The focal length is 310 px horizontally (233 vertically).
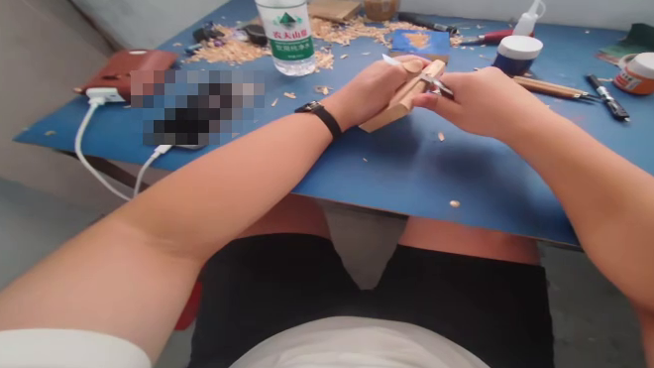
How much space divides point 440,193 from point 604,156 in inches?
5.99

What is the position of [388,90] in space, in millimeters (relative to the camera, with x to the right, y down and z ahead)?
(65, -130, 310)

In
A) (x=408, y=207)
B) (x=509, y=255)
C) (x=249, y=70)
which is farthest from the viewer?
(x=249, y=70)

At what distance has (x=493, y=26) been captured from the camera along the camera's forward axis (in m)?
0.551

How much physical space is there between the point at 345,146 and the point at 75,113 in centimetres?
37.8

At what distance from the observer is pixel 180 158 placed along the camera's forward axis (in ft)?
1.342

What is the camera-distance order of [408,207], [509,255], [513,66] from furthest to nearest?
[513,66] → [509,255] → [408,207]

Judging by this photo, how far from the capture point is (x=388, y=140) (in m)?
0.376

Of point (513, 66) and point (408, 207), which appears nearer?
point (408, 207)

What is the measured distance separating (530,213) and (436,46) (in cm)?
40.0

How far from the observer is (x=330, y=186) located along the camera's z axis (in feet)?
1.132

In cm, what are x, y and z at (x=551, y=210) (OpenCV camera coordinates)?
(23.1, 3.8, 28.7)

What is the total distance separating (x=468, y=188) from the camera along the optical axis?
1.052 ft

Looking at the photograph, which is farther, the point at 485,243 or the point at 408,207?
the point at 485,243

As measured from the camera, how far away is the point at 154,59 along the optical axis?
1.693ft

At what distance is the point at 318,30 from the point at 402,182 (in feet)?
1.561

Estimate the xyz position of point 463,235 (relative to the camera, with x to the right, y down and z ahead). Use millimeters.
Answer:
(182, 90, 390)

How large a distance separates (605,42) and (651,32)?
0.213 ft

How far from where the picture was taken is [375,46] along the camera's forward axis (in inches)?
20.71

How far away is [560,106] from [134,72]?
66.7 centimetres

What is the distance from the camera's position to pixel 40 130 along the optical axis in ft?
1.548

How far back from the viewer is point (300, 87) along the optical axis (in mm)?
467

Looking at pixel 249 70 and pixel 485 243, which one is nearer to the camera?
pixel 485 243
